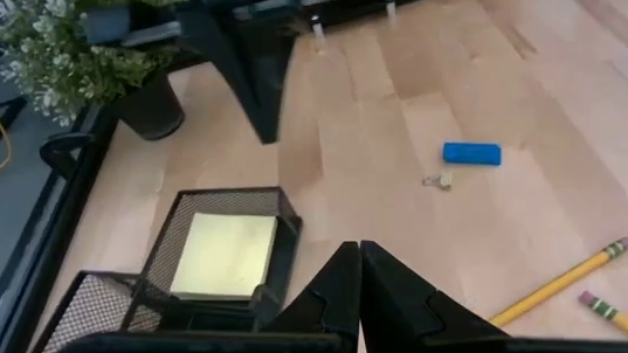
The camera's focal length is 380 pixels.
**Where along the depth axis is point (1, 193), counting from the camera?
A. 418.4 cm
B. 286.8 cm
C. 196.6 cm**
C.

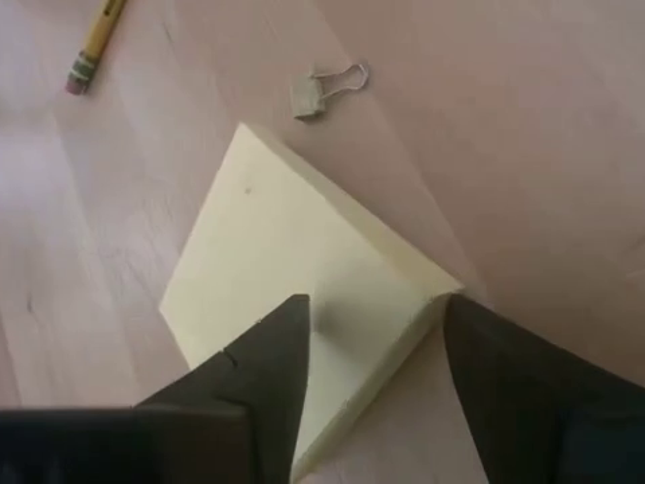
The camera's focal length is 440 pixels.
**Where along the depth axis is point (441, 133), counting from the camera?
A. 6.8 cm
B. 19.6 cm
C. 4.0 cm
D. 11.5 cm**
D.

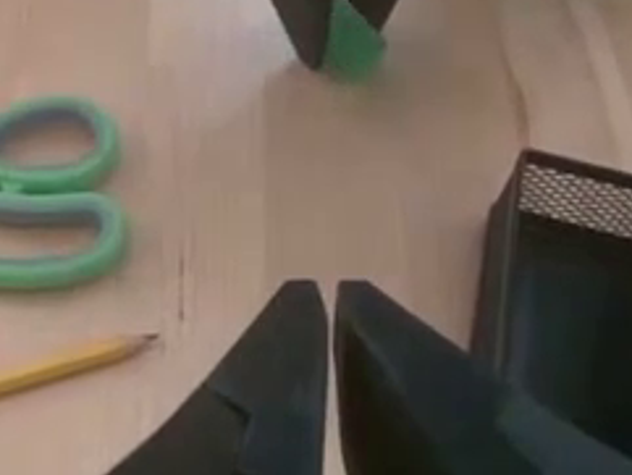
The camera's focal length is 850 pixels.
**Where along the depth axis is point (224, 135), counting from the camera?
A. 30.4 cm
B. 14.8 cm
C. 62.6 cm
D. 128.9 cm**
A.

